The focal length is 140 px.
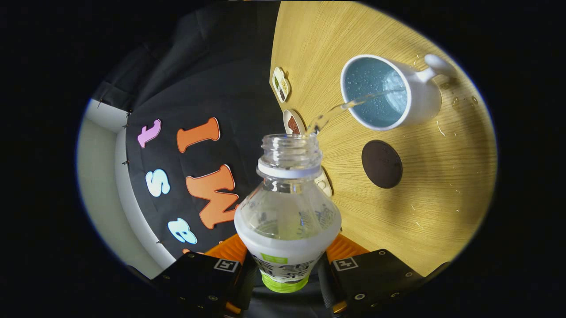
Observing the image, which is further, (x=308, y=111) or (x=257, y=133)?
(x=257, y=133)

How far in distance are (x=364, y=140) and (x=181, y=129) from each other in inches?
36.94

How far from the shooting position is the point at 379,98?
147mm

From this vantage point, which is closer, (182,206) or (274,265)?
(274,265)

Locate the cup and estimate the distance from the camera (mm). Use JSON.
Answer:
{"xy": [390, 96], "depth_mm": 139}

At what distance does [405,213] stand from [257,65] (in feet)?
3.778

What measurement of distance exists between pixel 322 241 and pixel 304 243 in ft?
0.037

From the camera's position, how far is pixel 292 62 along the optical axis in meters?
0.372

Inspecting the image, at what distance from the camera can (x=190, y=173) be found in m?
0.692

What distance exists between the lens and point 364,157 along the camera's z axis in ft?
0.919

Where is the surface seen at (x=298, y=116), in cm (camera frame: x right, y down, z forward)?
(4.2, -19.9, 49.0)

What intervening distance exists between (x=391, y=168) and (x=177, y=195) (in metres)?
0.993

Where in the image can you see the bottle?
(287, 212)

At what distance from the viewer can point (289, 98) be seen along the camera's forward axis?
0.502 metres

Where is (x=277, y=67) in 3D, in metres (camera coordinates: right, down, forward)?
(-0.039, -0.461, 0.467)

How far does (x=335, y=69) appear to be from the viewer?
0.770 ft

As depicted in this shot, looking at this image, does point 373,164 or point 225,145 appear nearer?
point 373,164

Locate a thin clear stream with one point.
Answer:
(349, 106)

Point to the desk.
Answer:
(442, 186)

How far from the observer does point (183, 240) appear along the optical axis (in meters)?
0.655

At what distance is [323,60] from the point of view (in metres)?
0.248
